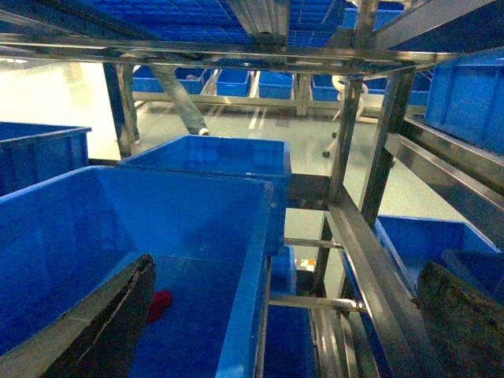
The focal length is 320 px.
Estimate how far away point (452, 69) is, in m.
0.766
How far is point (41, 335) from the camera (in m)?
0.067
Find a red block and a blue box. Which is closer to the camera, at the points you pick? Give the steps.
Red block: pixel (159, 305), depth ~ 43.4 cm
Blue box: pixel (252, 261), depth ~ 28.7 cm
Comparison: 28.7 < 43.4
Closer: blue box
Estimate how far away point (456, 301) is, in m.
0.081
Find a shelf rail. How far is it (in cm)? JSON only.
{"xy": [370, 261], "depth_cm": 63.7}
